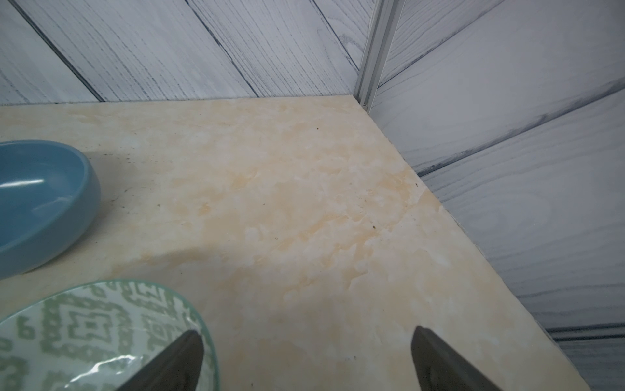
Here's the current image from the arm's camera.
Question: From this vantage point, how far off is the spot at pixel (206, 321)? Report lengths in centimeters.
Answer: ~15.3 cm

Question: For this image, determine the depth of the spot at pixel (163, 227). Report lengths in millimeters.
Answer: ~193 mm

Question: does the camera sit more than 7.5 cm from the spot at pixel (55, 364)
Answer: yes

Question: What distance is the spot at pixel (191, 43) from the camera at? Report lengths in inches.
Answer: ~12.5 in

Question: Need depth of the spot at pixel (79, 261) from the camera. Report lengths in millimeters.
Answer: ~167 mm

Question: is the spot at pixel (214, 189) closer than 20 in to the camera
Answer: yes

